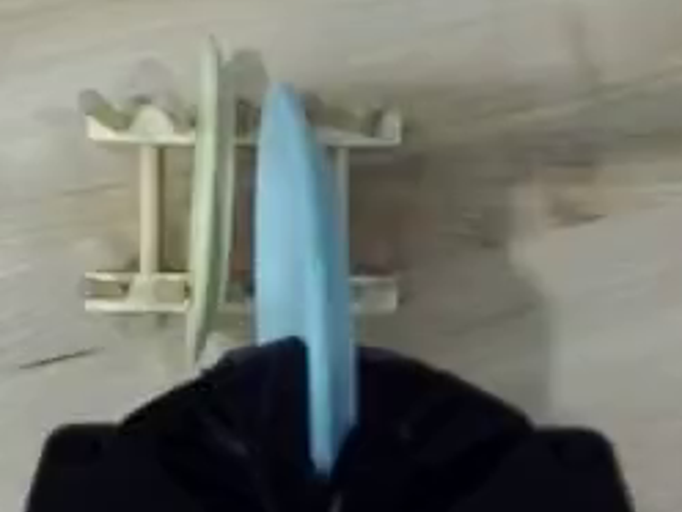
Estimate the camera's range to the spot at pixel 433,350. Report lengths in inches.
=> Roughly 16.6 in.
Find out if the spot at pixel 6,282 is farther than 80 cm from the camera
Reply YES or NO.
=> NO
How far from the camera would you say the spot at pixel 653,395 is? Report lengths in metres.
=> Roughly 0.423 m.
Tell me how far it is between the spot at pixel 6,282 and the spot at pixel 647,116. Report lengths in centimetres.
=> Approximately 27.6 cm.
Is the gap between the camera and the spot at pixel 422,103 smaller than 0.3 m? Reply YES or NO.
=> NO
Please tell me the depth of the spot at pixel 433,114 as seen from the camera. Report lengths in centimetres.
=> Roughly 42.3 cm.
